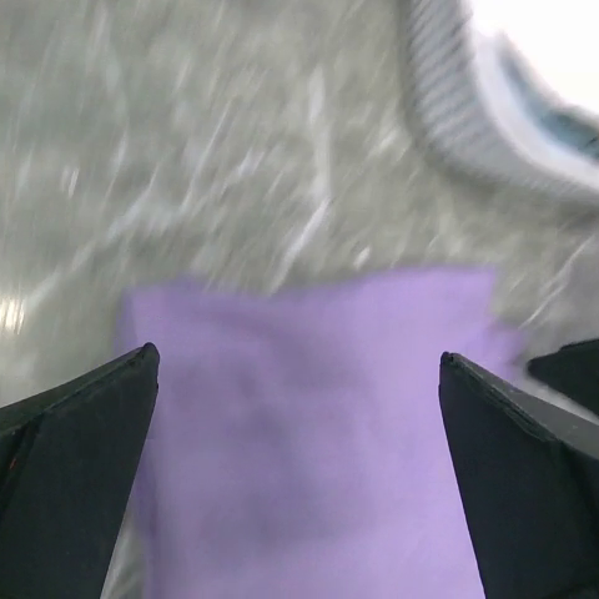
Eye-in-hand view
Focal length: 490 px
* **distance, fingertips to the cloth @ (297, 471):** 15.7 cm.
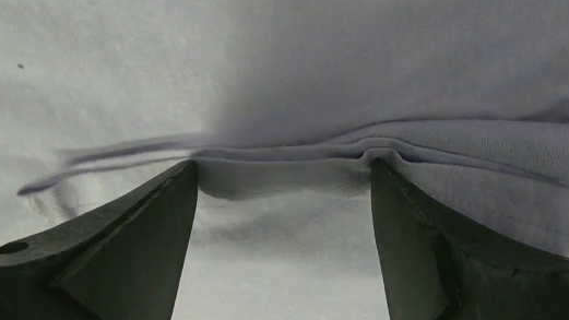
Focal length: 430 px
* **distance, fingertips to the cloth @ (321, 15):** 5.4 cm.
